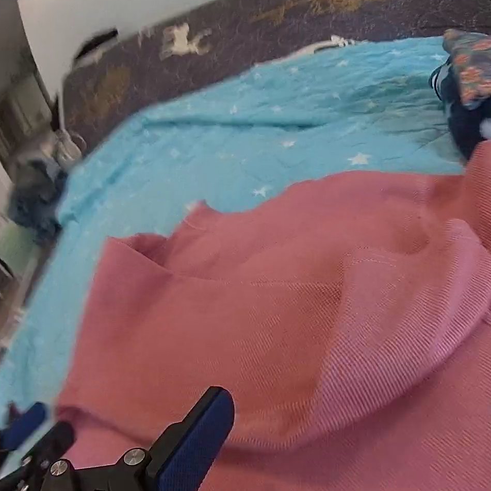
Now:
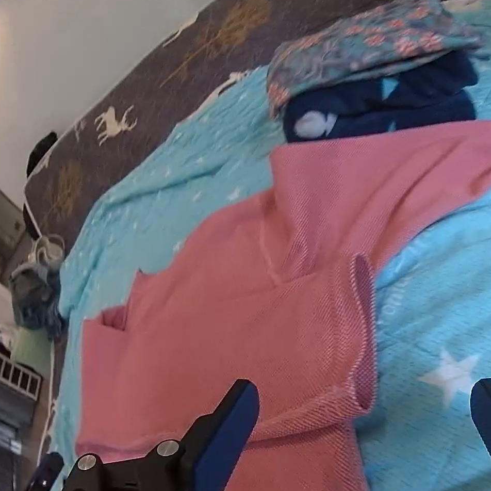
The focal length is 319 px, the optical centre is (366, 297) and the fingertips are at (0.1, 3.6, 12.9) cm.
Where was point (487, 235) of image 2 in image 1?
out of view
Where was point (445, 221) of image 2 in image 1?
out of view
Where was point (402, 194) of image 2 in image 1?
out of view
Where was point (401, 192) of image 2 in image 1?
out of view
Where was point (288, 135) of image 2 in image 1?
[465, 127]
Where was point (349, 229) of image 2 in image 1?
out of view
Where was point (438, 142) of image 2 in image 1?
out of view
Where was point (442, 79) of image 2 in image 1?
out of view
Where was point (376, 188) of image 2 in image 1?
out of view
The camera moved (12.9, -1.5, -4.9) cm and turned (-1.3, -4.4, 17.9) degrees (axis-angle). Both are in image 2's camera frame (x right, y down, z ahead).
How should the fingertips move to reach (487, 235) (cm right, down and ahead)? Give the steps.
Same point in image 1: out of view, so can't triangulate
Depth by eye ≈ 18.3 cm
Right of the camera ≈ 7.5 cm
Down from the camera ≈ -3.8 cm
Offset = (right, down, depth) - fingertips = (7.5, -3.8, 18.3) - (0.1, 3.6, 12.9) = (7.4, -7.4, 5.4) cm
Between the fingers? no
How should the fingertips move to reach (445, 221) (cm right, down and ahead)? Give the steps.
Same point in image 1: out of view, so can't triangulate
Depth by eye ≈ 19.7 cm
Right of the camera ≈ 5.1 cm
Down from the camera ≈ -4.9 cm
Offset = (right, down, depth) - fingertips = (5.1, -4.9, 19.7) - (0.1, 3.6, 12.9) = (5.0, -8.5, 6.8) cm
Between the fingers? no
